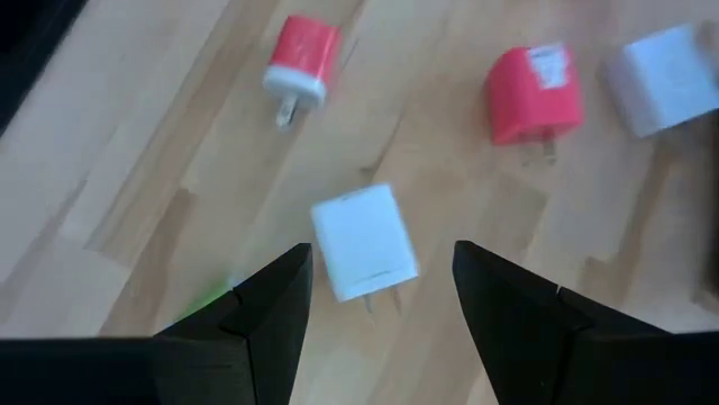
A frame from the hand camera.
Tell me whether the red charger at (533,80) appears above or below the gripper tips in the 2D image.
Above.
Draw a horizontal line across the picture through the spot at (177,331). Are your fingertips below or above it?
Above.
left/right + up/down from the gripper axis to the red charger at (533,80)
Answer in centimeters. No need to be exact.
Right: 7cm, then up: 5cm.
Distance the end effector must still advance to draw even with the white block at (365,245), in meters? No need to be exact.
0.05m.
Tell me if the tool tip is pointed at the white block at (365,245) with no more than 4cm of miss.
Yes.
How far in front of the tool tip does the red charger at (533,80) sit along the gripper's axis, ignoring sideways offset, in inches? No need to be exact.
3in.
